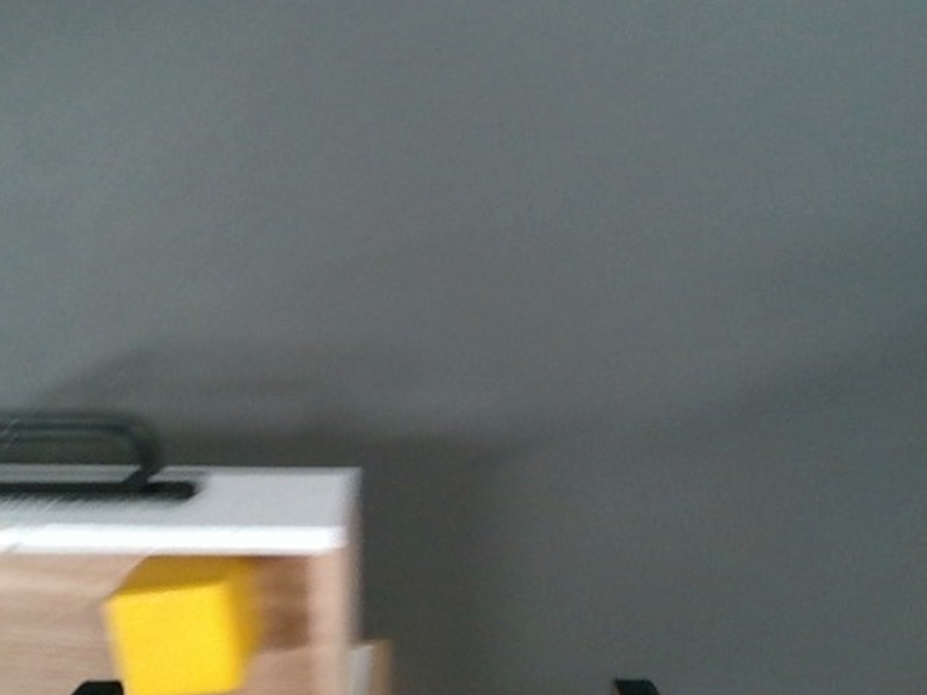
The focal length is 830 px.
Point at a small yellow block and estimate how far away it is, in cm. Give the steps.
Location: (184, 612)
Opposite edges: (109, 634), (255, 617)
Size in pixels = sqrt((255 - 109)**2 + (634 - 617)**2) = 147 px
True size ~ 6.1 cm
Distance = focal length * true size / size in pixels = 830 * 6.1 / 147 = 34.4 cm
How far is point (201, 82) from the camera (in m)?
0.439
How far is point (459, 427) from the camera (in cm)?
49.1
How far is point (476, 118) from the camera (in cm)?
44.5
